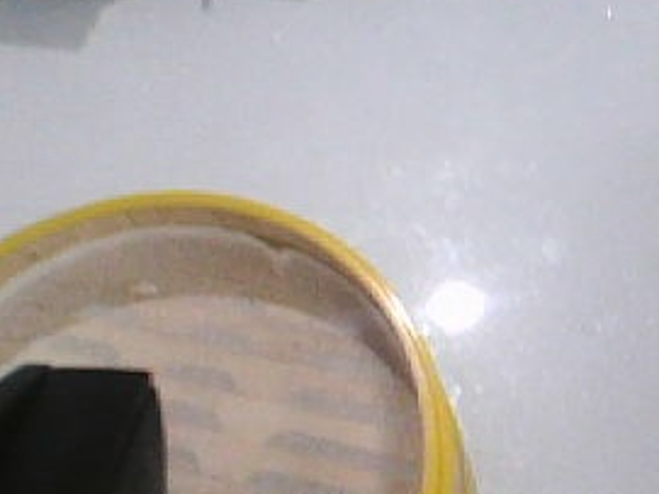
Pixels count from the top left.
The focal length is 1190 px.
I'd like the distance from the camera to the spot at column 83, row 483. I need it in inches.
3.9 inches
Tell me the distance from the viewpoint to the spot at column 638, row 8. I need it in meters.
0.525 meters
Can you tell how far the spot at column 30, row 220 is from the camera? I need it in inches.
21.5 inches
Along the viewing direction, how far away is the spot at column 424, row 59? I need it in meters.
0.540 meters
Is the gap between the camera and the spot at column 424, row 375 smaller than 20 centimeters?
nope
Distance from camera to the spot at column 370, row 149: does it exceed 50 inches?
nope
